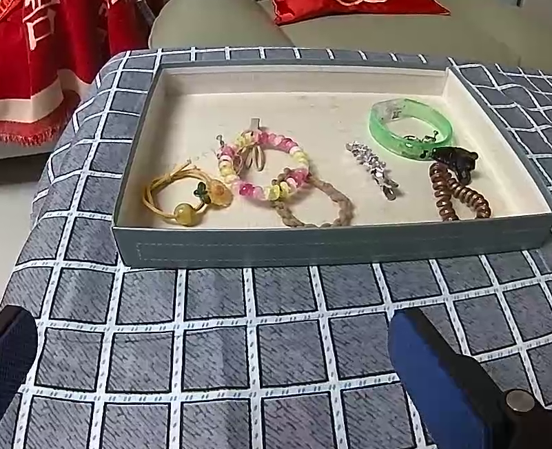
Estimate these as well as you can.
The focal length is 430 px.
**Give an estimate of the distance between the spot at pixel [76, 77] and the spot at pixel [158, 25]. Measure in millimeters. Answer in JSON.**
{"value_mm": 233}

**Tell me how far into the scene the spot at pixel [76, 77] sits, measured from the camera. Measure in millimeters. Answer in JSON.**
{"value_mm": 785}

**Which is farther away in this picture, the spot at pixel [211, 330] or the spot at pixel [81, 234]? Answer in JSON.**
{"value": "spot at pixel [81, 234]"}

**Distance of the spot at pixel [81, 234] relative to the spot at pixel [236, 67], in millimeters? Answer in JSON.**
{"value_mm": 211}

